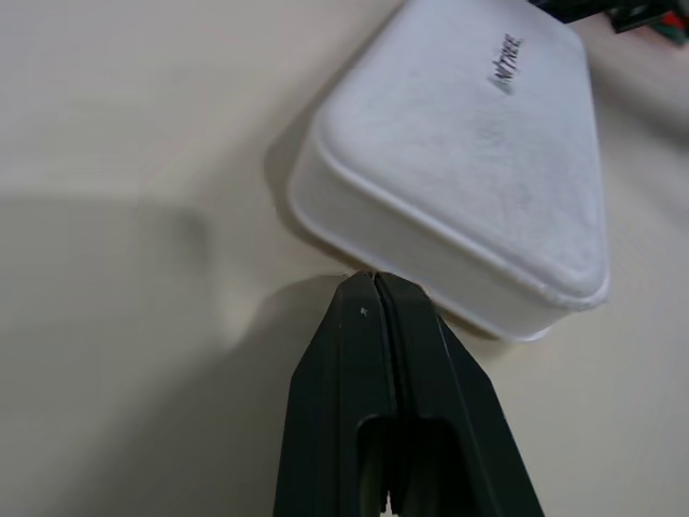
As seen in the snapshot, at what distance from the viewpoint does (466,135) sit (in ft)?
0.360

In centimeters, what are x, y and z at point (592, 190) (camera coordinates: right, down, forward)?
(7.3, -2.1, 12.3)

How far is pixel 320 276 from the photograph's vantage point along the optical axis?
117 millimetres

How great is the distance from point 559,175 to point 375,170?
5.9 centimetres

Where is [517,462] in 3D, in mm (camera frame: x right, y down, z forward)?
(22, 26, 55)

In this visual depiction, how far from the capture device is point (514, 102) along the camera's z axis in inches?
5.11

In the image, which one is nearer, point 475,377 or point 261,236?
point 475,377

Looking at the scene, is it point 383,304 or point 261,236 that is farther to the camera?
point 261,236

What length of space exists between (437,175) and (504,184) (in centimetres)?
2.0

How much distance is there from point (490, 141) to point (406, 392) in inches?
3.11

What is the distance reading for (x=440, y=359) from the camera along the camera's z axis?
0.064 meters

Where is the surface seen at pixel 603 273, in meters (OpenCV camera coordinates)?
(0.065, 0.003, 0.106)

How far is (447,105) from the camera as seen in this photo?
0.114m

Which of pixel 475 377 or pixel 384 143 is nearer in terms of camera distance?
pixel 475 377

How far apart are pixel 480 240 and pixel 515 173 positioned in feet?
0.087

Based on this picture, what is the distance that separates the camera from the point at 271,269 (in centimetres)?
11.4

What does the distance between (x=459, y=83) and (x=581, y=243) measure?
57 millimetres

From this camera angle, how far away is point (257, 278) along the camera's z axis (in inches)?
4.36

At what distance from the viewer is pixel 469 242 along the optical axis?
0.312ft

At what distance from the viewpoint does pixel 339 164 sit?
0.308 ft

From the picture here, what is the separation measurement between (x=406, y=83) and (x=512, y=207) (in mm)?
44
